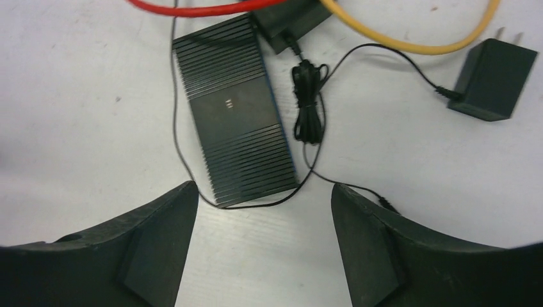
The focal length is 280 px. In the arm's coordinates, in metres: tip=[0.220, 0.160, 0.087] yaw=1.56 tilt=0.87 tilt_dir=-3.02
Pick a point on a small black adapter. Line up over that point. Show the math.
Small black adapter: pixel (498, 63)
Where the gripper would land: (276, 176)
Gap right in the image ~ 0.154 m
Gap up in the image ~ 0.081 m
Image right, in the arm's axes = (cos(yaw), sin(yaw)) = (cos(1.56), sin(1.56)) = (0.011, 1.000)
Image up, in the arm's axes = (-sin(yaw), cos(yaw)) = (-1.000, 0.011)
Move = gap right * image right + gap up * image up = 0.154 * (0.011, 1.000) + 0.081 * (-1.000, 0.011) = (-0.079, 0.155) m
Goal = tip + move = (0.220, 0.160) + (-0.079, 0.155) = (0.141, 0.315) m
Length of the move = sqrt((-0.079)**2 + 0.155**2) = 0.174 m
Lined up to begin with (within 0.02 m)? 0.174 >= 0.02, so no
